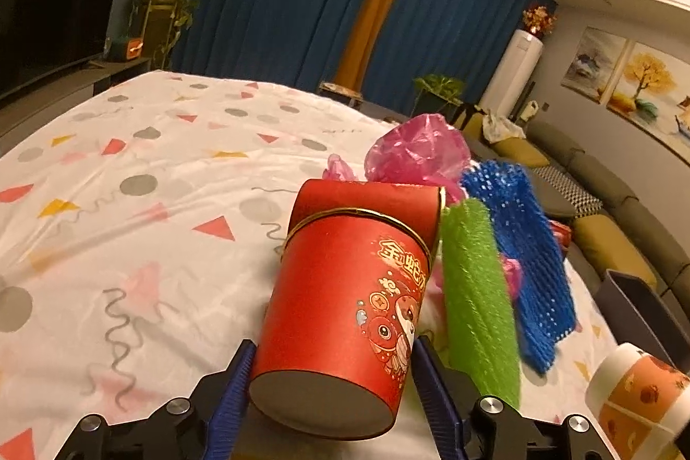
I need the width of the red cylindrical canister near (339, 311).
(1) 9.7cm (2) 17.8cm (3) 5.3cm (4) 2.9cm

3

Which is further off, the red cylindrical canister near (339, 311) or the patterned tablecloth near (79, 248)?
(1) the red cylindrical canister (2) the patterned tablecloth

2

